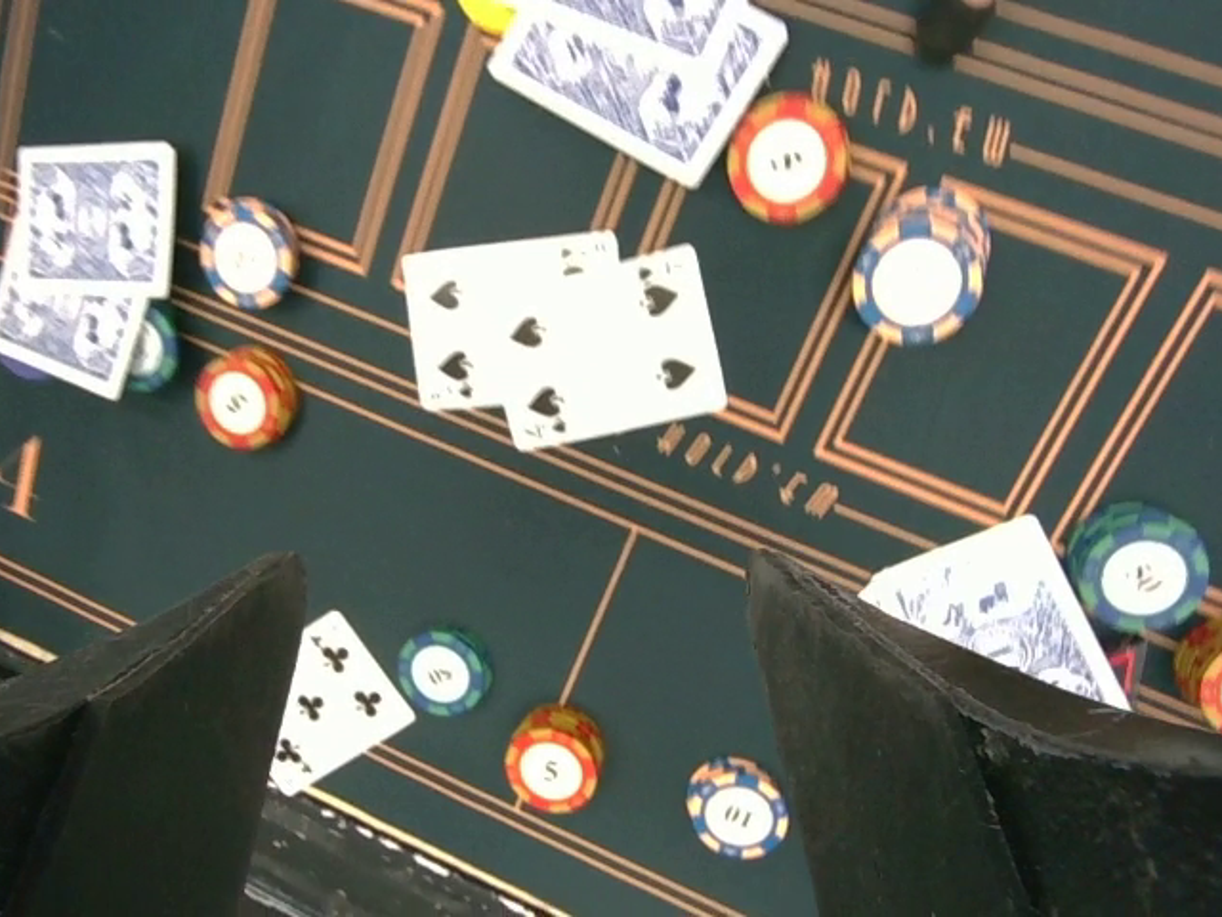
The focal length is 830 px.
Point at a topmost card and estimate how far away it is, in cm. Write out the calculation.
Pixel: (94, 228)
Edges: (89, 290), (96, 145)
Apparent size = sqrt((96 - 89)^2 + (290 - 145)^2) = 145 px
Physical size ≈ 6.3 cm
Distance from the camera = focal length * physical size / apparent size = 830 * 6.3 / 145 = 36.1 cm
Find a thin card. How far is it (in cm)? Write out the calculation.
Pixel: (629, 377)
Edges: (523, 367), (711, 325)
Apparent size = sqrt((711 - 523)^2 + (367 - 325)^2) = 193 px
Physical size ≈ 7.6 cm
Distance from the camera = focal length * physical size / apparent size = 830 * 7.6 / 193 = 32.7 cm
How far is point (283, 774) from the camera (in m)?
0.41
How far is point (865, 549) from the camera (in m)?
0.32
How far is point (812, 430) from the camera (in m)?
0.32
